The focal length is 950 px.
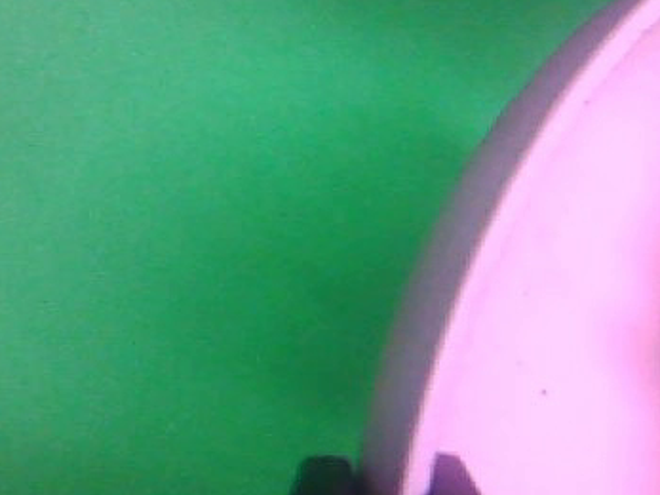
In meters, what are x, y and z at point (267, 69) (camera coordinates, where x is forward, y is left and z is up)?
(0.260, 0.017, 0.048)

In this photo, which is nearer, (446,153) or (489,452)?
(489,452)

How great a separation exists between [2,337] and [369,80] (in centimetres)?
12.4

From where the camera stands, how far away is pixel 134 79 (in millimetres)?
239

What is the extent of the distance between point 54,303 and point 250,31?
0.09 meters

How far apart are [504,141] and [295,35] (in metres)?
0.15

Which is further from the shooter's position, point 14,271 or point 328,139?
point 328,139

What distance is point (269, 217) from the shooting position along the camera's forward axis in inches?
10.41

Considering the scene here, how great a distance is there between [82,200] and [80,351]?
1.46 inches

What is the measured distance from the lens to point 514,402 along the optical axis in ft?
0.48

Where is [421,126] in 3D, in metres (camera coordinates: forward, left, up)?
(0.291, -0.028, 0.037)

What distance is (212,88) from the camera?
9.88 inches

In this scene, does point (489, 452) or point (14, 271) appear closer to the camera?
point (489, 452)

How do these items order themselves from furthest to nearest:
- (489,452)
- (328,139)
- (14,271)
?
1. (328,139)
2. (14,271)
3. (489,452)

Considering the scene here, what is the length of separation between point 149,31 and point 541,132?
0.14 meters

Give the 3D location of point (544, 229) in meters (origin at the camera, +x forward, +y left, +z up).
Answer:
(0.145, -0.033, 0.003)

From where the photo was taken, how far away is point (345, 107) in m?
0.28

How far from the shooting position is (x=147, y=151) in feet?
0.80

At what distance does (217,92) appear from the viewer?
0.827 feet

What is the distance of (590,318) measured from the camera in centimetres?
15.6

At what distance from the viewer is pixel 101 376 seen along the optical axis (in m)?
0.24

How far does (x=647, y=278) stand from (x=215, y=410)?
136mm

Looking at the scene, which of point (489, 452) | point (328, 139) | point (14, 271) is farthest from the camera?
point (328, 139)
